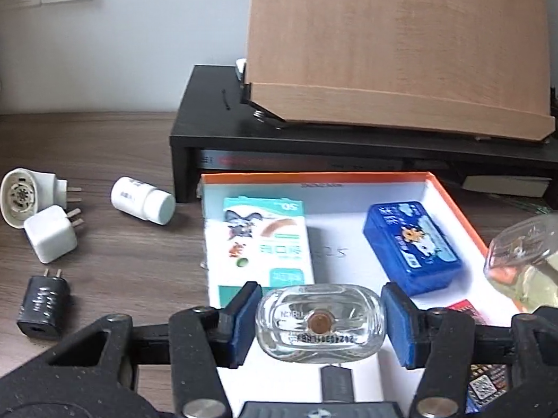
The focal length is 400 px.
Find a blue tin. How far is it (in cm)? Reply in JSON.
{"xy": [413, 251], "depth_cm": 32.3}
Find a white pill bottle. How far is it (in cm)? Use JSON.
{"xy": [133, 196], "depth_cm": 33.2}
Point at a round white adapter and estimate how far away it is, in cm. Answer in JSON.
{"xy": [27, 192], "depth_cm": 29.6}
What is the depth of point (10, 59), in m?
0.43
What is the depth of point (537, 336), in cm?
8.5
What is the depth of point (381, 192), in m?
0.40
